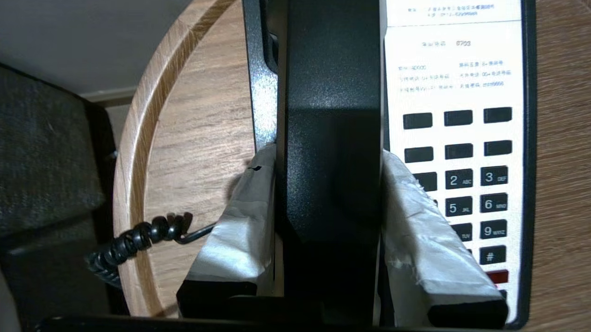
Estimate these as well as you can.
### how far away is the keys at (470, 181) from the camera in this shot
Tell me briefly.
About 18.2 centimeters.

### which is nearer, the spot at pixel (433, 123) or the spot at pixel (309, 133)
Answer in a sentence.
The closer one is the spot at pixel (309, 133).

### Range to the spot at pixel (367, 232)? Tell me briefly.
Estimated at 9.2 centimeters.

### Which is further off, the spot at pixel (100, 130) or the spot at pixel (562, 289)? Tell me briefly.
The spot at pixel (100, 130).

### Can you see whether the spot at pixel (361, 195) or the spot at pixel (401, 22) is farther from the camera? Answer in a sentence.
It would be the spot at pixel (401, 22).

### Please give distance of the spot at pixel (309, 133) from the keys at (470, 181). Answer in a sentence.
It comes to 13.7 centimeters.

